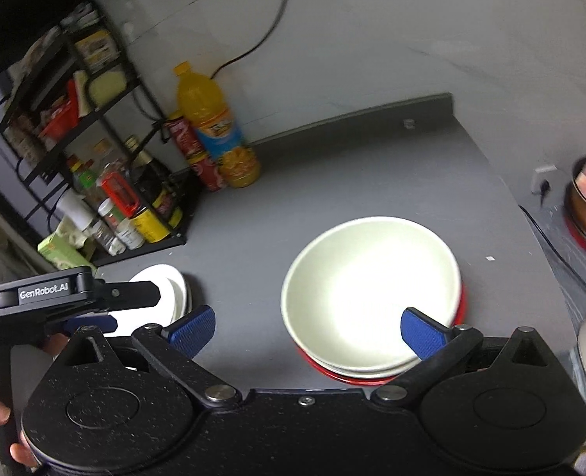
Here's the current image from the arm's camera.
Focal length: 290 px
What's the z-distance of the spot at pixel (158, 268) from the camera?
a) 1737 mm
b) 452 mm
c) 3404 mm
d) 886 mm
b)
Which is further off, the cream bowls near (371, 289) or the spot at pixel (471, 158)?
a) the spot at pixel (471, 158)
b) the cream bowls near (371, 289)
a)
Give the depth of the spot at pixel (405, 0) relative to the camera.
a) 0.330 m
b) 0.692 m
a)
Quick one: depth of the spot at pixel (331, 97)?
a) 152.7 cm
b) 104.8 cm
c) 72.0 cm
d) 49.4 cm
d)
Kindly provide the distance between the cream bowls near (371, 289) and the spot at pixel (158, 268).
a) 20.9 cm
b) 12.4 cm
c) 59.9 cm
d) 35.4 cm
d)
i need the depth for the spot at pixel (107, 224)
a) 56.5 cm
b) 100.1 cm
a)
